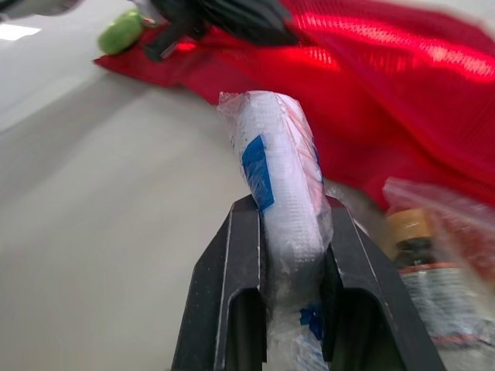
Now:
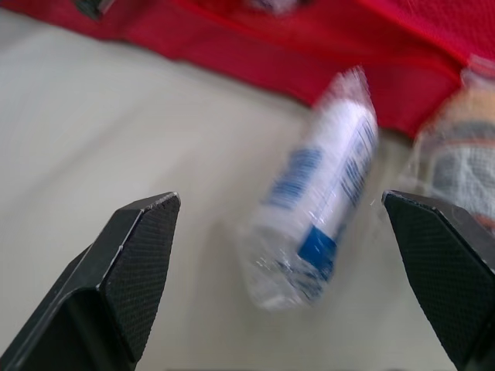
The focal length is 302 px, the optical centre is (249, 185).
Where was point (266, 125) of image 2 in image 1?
hidden
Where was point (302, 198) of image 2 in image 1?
hidden
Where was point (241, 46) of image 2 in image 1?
hidden
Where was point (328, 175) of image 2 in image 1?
hidden
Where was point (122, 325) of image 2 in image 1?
on the gripper
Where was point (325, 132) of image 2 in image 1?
hidden
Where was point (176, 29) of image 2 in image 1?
hidden
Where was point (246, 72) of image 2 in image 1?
hidden
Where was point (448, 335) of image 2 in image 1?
on the gripper
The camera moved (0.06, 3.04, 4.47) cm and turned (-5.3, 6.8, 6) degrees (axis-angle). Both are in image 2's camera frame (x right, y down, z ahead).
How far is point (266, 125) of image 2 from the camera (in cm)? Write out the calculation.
In image 1: hidden, so can't triangulate
Estimated depth ≈ 15.1 cm
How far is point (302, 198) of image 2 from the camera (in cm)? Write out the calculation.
In image 1: hidden, so can't triangulate
Estimated depth ≈ 10.7 cm
